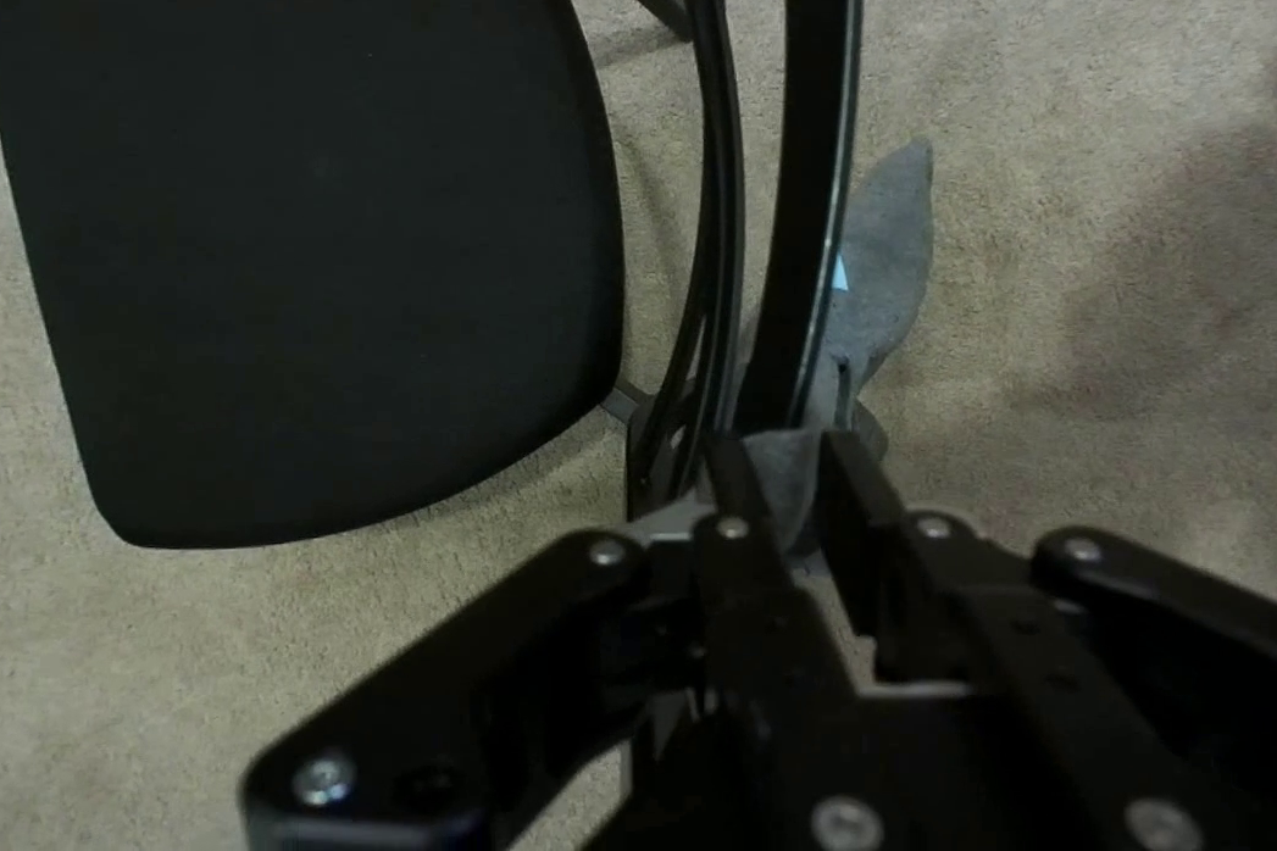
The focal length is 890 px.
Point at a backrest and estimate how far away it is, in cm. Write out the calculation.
Position in the image: (309, 154)
Opposite edges: (32, 272), (615, 182)
Size in pixels = √((615 − 32)² + (272 − 182)²) = 590 px
True size ≈ 42.7 cm
Distance = focal length × true size ÷ size in pixels = 890 × 42.7 ÷ 590 = 64.4 cm
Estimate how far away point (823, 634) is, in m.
0.098
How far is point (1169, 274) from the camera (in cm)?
94.7
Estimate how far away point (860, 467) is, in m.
0.153
